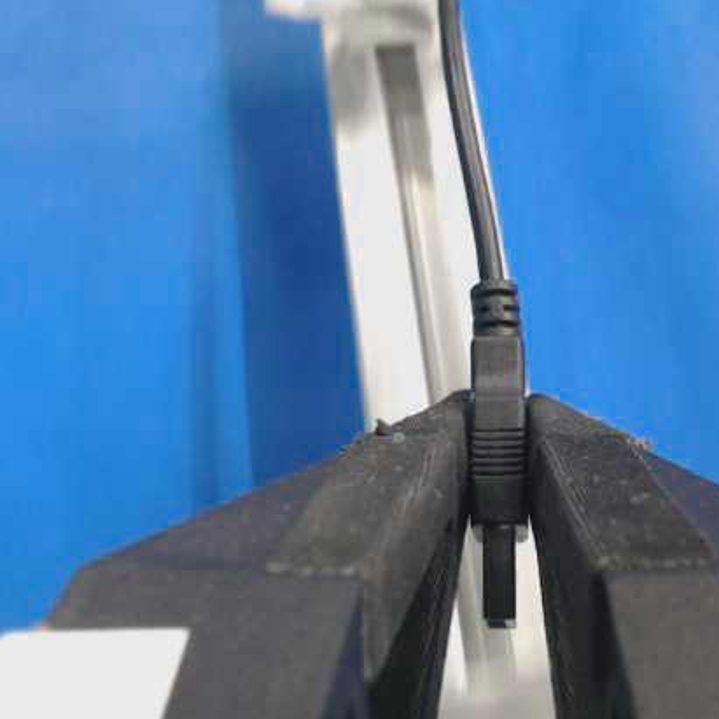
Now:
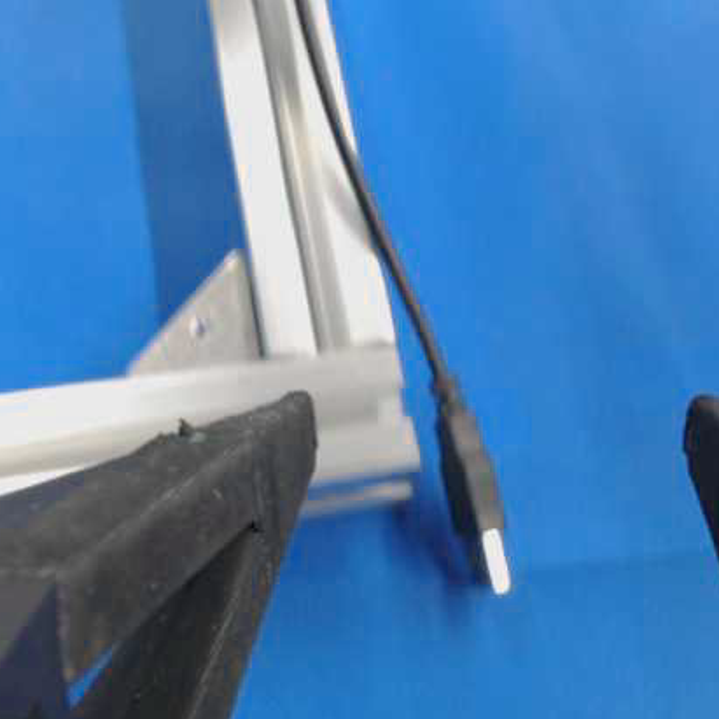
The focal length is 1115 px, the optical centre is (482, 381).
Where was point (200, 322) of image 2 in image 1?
hidden
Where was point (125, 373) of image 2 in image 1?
hidden
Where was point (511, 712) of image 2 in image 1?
out of view
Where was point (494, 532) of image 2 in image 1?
out of view
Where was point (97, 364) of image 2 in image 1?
hidden
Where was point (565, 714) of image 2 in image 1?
out of view
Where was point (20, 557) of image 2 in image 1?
on the gripper
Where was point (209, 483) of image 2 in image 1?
on the gripper
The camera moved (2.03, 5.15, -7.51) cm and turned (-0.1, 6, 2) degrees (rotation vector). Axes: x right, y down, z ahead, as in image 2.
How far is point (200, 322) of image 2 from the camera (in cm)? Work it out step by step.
Match in image 1: hidden, so can't triangulate
Depth ≈ 25.2 cm
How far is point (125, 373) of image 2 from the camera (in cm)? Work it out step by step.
Match in image 1: hidden, so can't triangulate
Depth ≈ 26.9 cm
